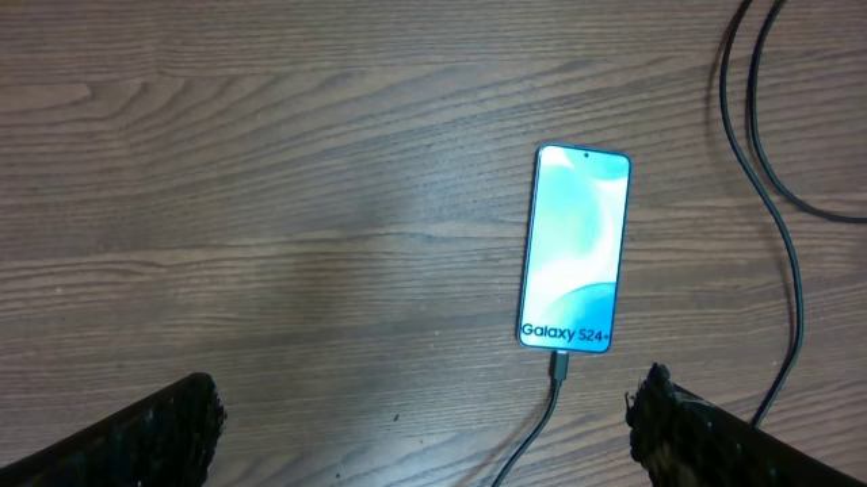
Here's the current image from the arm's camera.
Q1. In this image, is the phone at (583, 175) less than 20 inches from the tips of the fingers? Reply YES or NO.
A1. YES

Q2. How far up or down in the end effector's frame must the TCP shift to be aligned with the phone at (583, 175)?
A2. 1.2 inches down

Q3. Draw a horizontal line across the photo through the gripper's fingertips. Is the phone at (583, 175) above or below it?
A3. above

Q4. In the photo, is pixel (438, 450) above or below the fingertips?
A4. below

